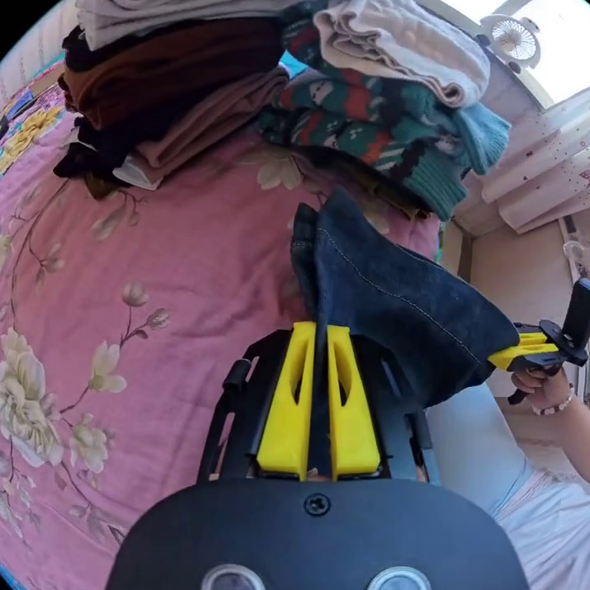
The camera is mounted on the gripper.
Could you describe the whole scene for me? Folded clothes are piled in stacks on a bed with a pink floral cover, near a bright window with a fan and pale curtains. In front, a black gripper with yellow jaws holds a dark blue garment. On the right, a person's hand holds a second yellow and black gripper that also grips the garment.
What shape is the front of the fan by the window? Round
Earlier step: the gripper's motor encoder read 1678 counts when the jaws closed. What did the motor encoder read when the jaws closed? It read 1678 counts.
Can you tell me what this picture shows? A gripper with yellow jaws holds a dark blue piece of clothing over a pink floral bed with stacks of folded clothes on it.
Let me know how far beyond the point @ column 374, row 132 pixel column 307, row 153 sits along the viewing direction. (in millimetres) Just the number. 88
